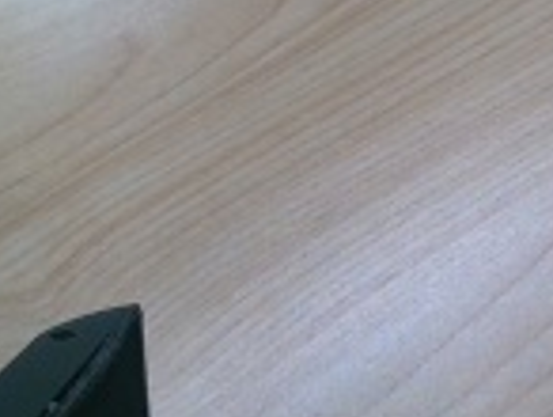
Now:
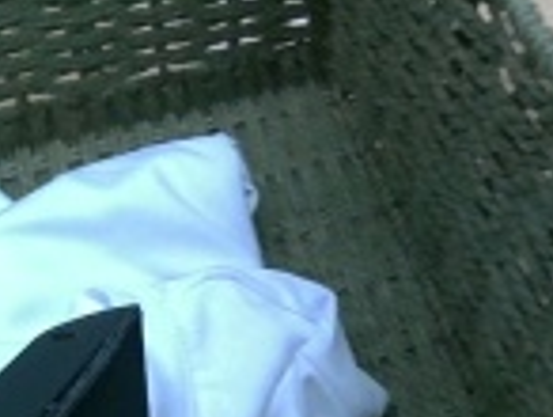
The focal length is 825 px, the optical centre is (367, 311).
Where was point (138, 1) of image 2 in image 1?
out of view
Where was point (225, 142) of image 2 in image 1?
out of view
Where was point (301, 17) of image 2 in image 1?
out of view
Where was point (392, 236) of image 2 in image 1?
out of view
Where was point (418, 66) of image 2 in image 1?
out of view
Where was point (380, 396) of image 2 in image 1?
out of view
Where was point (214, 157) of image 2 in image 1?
out of view
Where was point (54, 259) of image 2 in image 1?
out of view
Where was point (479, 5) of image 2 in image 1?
out of view
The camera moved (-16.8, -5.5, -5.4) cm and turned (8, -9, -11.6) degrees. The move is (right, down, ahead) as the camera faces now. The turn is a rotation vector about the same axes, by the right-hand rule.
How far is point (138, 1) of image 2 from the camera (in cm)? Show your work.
Same point in image 1: out of view, so can't triangulate
Depth by eye ≈ 28.1 cm
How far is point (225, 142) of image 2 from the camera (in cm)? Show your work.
Same point in image 1: out of view, so can't triangulate
Depth by eye ≈ 25.6 cm
